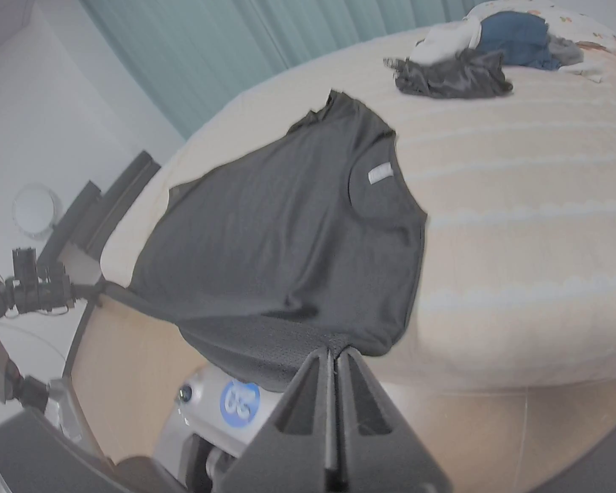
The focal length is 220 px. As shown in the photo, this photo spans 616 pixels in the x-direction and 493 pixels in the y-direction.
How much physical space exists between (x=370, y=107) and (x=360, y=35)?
136.4 cm

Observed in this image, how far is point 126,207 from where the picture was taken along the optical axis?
1.896 meters

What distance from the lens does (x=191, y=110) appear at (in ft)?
6.516

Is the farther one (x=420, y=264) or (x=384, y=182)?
(x=384, y=182)

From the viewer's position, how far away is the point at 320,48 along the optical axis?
48.72 inches

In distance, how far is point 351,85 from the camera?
0.506m

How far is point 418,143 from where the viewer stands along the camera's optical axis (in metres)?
0.266

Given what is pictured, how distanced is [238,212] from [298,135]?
214 millimetres

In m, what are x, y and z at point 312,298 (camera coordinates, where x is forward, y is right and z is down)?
(0.206, 0.004, 0.049)

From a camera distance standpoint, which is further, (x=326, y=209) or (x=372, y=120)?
(x=372, y=120)

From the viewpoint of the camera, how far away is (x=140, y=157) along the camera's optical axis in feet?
6.381

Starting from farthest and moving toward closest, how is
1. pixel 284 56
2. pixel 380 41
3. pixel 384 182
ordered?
1. pixel 284 56
2. pixel 380 41
3. pixel 384 182

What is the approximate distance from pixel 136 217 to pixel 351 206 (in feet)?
2.977

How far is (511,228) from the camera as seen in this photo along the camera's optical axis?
149 millimetres

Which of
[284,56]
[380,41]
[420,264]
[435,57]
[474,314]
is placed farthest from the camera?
[284,56]

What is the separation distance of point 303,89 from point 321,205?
2.122 ft

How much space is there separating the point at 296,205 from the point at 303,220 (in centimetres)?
3.8

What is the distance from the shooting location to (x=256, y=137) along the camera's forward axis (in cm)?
56.1

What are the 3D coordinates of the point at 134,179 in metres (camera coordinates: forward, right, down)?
(1.939, -1.846, -0.678)

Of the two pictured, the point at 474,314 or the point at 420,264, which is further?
the point at 420,264

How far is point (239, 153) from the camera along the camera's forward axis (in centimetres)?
55.2

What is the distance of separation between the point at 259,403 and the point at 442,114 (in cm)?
57.7

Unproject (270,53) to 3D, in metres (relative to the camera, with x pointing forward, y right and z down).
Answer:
(1.347, -0.328, -1.490)
